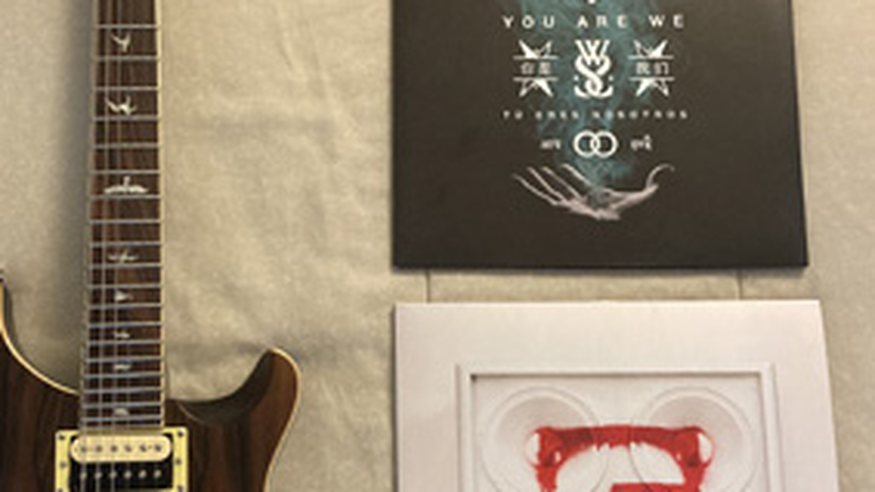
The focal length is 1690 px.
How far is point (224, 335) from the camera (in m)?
1.293
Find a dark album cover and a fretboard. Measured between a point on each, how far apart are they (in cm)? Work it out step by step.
Dark album cover: pixel (595, 78), depth ≈ 132.3 cm
Fretboard: pixel (125, 143), depth ≈ 125.9 cm
Offset in the image plane ≈ 36.3 cm
Depth offset = 132.3 - 125.9 = 6.4 cm
Distance = sqrt(offset in the image plane^2 + depth offset^2) = sqrt(36.3^2 + 6.4^2) = 36.9 cm
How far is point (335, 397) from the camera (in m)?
1.293
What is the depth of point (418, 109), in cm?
131.7
